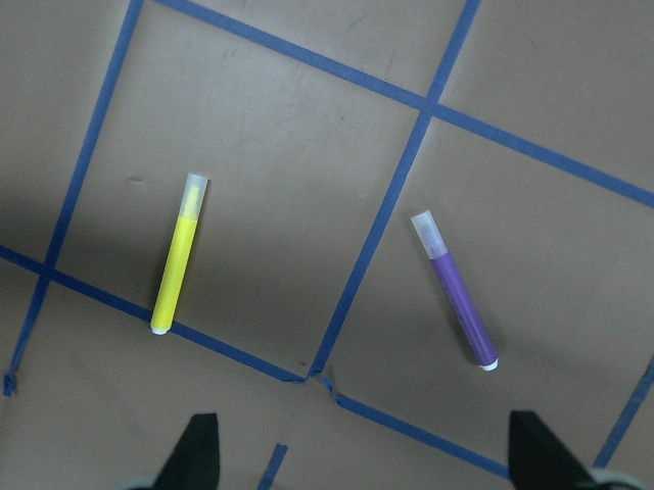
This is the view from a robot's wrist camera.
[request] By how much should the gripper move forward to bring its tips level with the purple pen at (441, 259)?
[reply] Still 20.4 centimeters.
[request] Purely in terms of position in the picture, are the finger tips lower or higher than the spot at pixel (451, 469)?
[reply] The finger tips are higher in the picture.
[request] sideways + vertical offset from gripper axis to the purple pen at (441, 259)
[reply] It's 7.3 centimeters right and 2.6 centimeters up in the gripper's frame.
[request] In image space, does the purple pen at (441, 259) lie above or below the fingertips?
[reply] In the picture, the purple pen at (441, 259) is above the fingertips.
